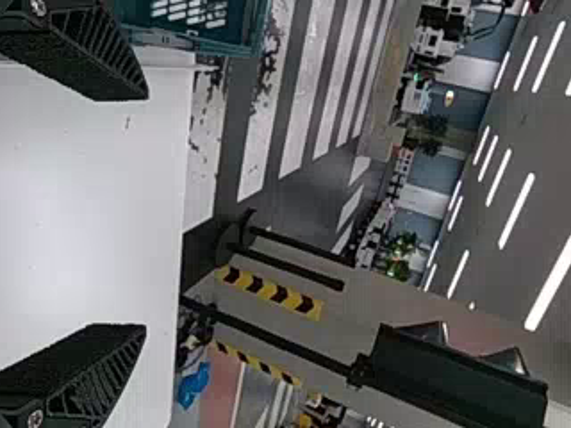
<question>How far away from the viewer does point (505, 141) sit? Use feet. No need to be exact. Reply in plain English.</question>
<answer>Maybe 27 feet.</answer>
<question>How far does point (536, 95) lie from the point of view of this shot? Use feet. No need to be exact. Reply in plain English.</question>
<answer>About 23 feet.</answer>
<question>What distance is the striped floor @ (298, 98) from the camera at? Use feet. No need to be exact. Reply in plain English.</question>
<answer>Its depth is about 11 feet.</answer>
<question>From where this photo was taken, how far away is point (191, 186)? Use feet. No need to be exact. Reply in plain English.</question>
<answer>Maybe 7 feet.</answer>
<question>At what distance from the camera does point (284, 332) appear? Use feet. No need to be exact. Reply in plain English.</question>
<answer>The depth is 9 feet.</answer>
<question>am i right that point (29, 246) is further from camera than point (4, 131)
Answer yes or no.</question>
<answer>Yes.</answer>
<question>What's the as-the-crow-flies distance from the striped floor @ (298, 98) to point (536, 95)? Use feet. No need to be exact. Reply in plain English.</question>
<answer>About 20 feet.</answer>
